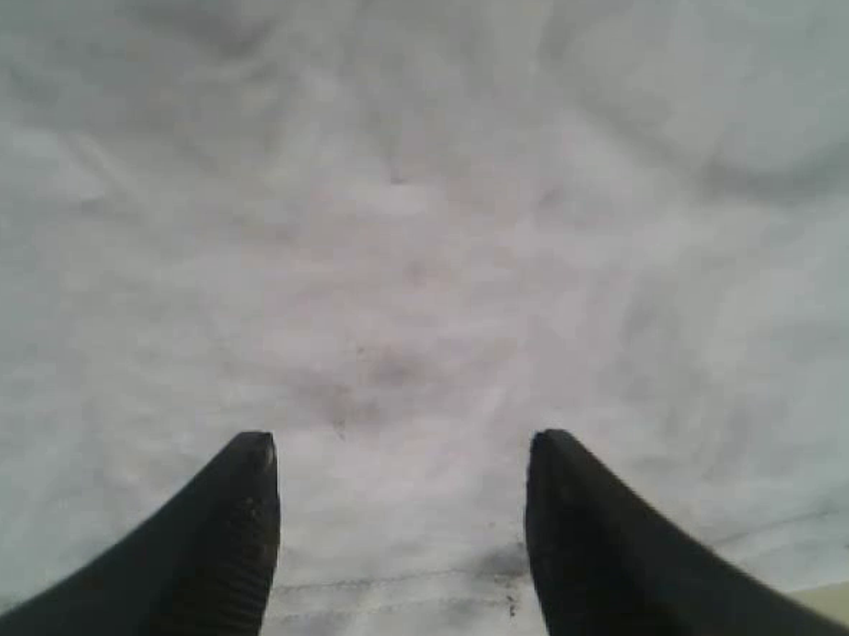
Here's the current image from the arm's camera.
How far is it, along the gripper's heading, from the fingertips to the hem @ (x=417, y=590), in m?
0.042 meters
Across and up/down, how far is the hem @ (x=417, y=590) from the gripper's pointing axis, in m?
0.003 meters to the right; 0.061 meters down
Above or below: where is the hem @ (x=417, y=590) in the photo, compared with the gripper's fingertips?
below
